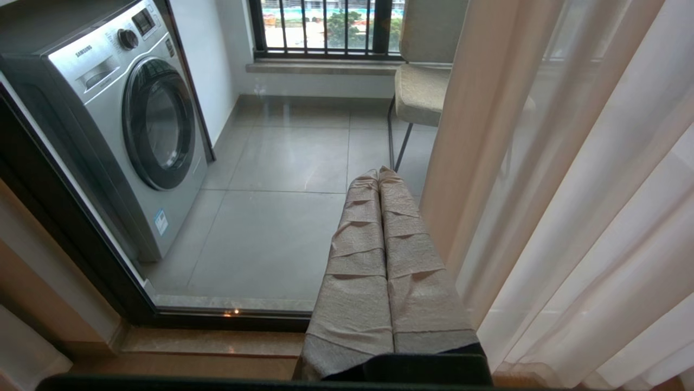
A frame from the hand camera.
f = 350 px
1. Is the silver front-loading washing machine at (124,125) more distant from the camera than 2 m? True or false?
False.
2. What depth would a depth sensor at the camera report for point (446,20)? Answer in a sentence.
Seen from the camera, point (446,20) lies at a depth of 1.47 m.
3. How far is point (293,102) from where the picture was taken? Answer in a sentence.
Seen from the camera, point (293,102) lies at a depth of 1.99 m.
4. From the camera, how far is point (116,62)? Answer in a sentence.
Measured from the camera, point (116,62) is 0.96 m away.
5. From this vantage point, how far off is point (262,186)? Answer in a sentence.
The distance between the camera and point (262,186) comes out to 1.59 m.
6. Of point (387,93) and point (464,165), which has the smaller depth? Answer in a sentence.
The nearer to the camera, of point (387,93) and point (464,165), is point (464,165).
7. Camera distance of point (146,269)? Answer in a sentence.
In this image, the depth of point (146,269) is roughly 1.30 m.
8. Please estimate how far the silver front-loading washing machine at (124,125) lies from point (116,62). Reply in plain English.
Straight-line distance, the silver front-loading washing machine at (124,125) to point (116,62): 0.17 m.
